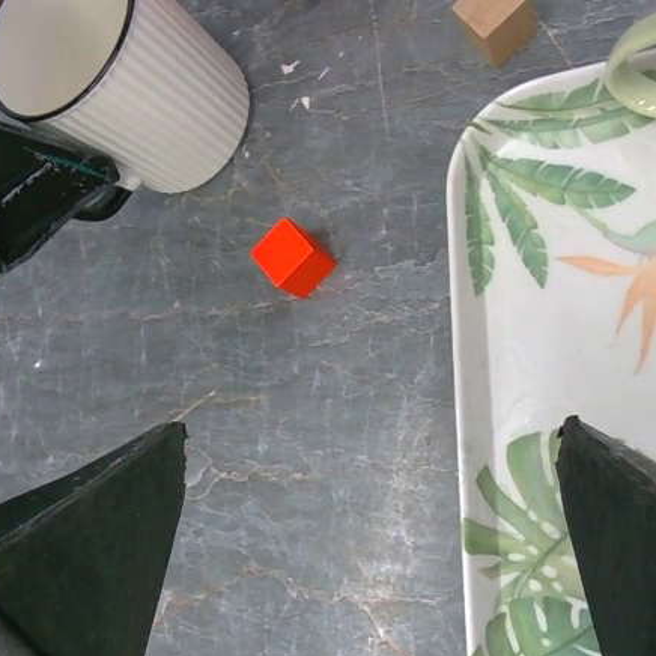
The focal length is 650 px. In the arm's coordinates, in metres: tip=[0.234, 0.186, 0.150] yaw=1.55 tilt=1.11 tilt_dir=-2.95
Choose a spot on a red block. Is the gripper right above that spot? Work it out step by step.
Red block: at (294, 262)
Spot straight below the gripper: (495, 457)
Offset right in the picture ≈ -0.087 m
Offset up in the picture ≈ 0.089 m
Picture right, in the arm's axes = (cos(yaw), sin(yaw)) = (cos(1.55), sin(1.55)) = (0.021, 1.000)
Picture up, in the arm's axes = (-sin(yaw), cos(yaw)) = (-1.000, 0.021)
Move = offset right × picture right + offset up × picture up = -0.087 × (0.021, 1.000) + 0.089 × (-1.000, 0.021) = (-0.091, -0.085) m
Goal = tip + move = (0.234, 0.186) + (-0.091, -0.085) = (0.143, 0.101) m
Distance to move = √((-0.091)² + (-0.085)²) = 0.125 m
Lined up (within 0.02 m)? 0.125 ≥ 0.02, so no
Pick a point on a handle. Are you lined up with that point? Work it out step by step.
Handle: at (653, 98)
Spot straight below the gripper: (495, 457)
Offset right in the picture ≈ 0.071 m
Offset up in the picture ≈ 0.144 m
Picture right, in the arm's axes = (cos(yaw), sin(yaw)) = (cos(1.55), sin(1.55)) = (0.021, 1.000)
Picture up, in the arm's axes = (-sin(yaw), cos(yaw)) = (-1.000, 0.021)
Move = offset right × picture right + offset up × picture up = 0.071 × (0.021, 1.000) + 0.144 × (-1.000, 0.021) = (-0.143, 0.074) m
Goal = tip + move = (0.234, 0.186) + (-0.143, 0.074) = (0.091, 0.260) m
Distance to move = √((-0.143)² + 0.074²) = 0.161 m
Lined up (within 0.02 m)? 0.161 ≥ 0.02, so no
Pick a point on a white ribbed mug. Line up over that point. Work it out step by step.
White ribbed mug: at (107, 71)
Spot straight below the gripper: (495, 457)
Offset right in the picture ≈ -0.139 m
Offset up in the picture ≈ 0.157 m
Picture right, in the arm's axes = (cos(yaw), sin(yaw)) = (cos(1.55), sin(1.55)) = (0.021, 1.000)
Picture up, in the arm's axes = (-sin(yaw), cos(yaw)) = (-1.000, 0.021)
Move = offset right × picture right + offset up × picture up = -0.139 × (0.021, 1.000) + 0.157 × (-1.000, 0.021) = (-0.160, -0.136) m
Goal = tip + move = (0.234, 0.186) + (-0.160, -0.136) = (0.074, 0.050) m
Distance to move = √((-0.160)² + (-0.136)²) = 0.210 m
Lined up before moving (within 0.02 m)? 0.210 ≥ 0.02, so no
